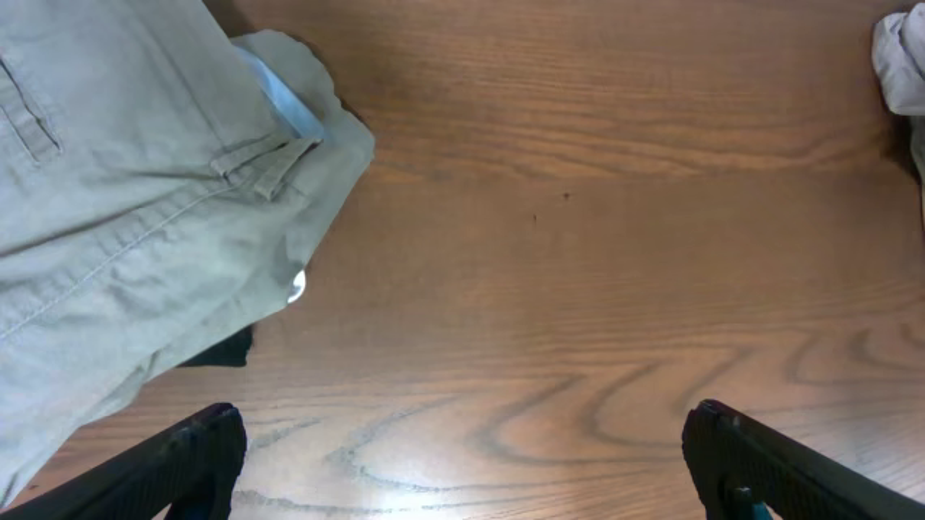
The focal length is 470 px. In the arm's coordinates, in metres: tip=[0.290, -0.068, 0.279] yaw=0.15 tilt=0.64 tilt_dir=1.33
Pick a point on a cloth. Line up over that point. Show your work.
Cloth: pixel (171, 201)
Spot straight below the gripper: (363, 348)
Gap right in the picture ≈ -0.106 m
Gap up in the picture ≈ 0.080 m
Picture right, in the arm's axes = (cos(yaw), sin(yaw)) = (cos(0.15), sin(0.15)) = (0.989, 0.149)
Picture up, in the arm's axes = (-sin(yaw), cos(yaw)) = (-0.149, 0.989)
Move = gap right × picture right + gap up × picture up = -0.106 × (0.989, 0.149) + 0.080 × (-0.149, 0.989) = (-0.117, 0.063) m
New position = tip + move = (0.290, -0.068) + (-0.117, 0.063) = (0.173, -0.005) m
Length of the move = √((-0.117)² + 0.063²) = 0.133 m
Lined up before moving (within 0.02 m)? 0.133 ≥ 0.02, so no
